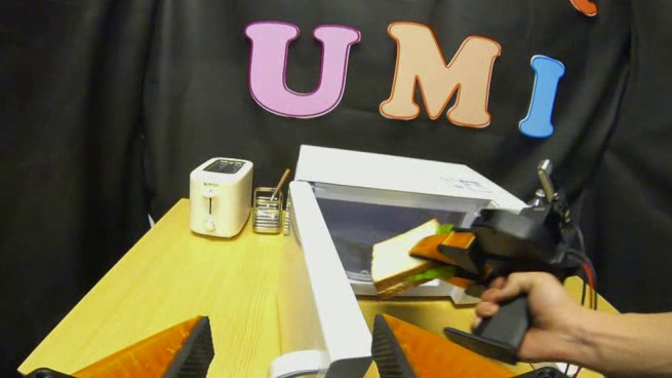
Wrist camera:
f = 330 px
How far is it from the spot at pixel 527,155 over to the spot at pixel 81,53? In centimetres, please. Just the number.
122.4
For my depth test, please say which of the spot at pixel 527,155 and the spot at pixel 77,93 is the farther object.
spot at pixel 527,155
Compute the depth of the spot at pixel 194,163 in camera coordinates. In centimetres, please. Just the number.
85.5
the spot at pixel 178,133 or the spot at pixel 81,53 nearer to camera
spot at pixel 81,53
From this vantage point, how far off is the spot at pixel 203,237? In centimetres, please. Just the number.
67.1
